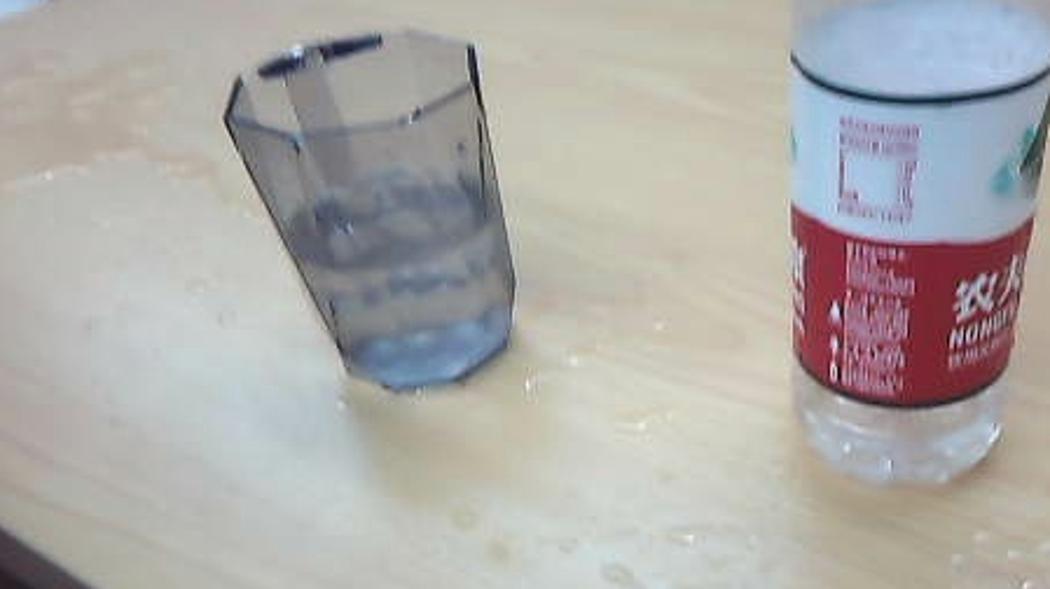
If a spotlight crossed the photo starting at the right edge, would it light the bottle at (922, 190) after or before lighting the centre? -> Before.
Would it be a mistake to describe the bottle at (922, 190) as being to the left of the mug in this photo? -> Yes.
